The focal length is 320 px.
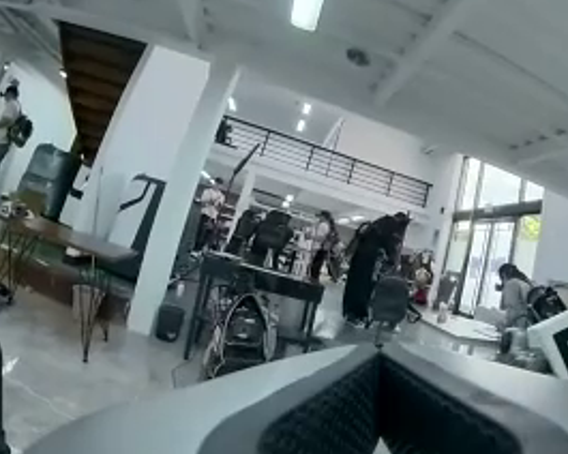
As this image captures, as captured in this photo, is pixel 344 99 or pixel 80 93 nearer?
pixel 344 99

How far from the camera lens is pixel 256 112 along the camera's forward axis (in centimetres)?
468.7

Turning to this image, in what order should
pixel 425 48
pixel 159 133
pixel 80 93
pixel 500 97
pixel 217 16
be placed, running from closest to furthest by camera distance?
1. pixel 425 48
2. pixel 500 97
3. pixel 217 16
4. pixel 159 133
5. pixel 80 93

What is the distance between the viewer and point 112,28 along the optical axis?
10.235ft

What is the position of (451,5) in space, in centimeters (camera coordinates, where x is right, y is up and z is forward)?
(100.1, 143.2, 157.9)

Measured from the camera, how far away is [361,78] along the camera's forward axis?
3065 millimetres

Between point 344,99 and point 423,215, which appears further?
point 423,215

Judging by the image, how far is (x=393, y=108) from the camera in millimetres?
3200

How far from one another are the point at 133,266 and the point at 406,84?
334.7 centimetres

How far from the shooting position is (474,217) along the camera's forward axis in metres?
4.167

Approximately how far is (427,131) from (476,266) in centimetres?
227.4

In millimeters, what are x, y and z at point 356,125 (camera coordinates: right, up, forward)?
(1009, 1468, 4406)

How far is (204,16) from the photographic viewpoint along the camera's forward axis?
285.2 cm

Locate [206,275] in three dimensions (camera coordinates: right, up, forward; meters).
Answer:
(-0.639, -0.398, 2.757)

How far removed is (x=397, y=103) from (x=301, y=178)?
1.773 metres

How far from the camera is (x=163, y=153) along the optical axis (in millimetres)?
3701

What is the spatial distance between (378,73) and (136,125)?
103.34 inches

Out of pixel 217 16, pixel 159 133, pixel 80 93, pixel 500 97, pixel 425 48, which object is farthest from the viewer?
pixel 80 93

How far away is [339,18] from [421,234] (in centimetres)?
312.9

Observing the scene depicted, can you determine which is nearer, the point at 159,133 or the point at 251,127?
the point at 159,133

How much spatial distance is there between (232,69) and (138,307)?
2.407 meters

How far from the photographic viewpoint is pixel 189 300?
3.375m

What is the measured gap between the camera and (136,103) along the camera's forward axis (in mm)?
3349
